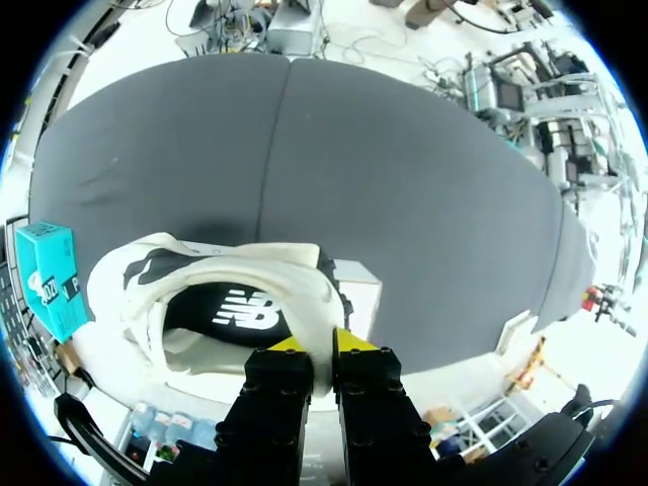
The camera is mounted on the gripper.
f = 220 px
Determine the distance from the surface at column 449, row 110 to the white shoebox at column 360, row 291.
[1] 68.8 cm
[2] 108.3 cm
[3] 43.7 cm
3
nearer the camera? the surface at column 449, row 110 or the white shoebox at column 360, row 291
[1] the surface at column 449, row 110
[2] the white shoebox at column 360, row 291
2
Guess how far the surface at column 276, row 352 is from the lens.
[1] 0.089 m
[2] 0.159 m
1
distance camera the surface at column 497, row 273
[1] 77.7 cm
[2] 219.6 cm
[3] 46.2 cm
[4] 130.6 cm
3
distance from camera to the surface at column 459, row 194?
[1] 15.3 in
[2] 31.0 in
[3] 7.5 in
1
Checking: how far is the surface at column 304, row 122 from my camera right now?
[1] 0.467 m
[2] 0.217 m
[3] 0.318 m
3
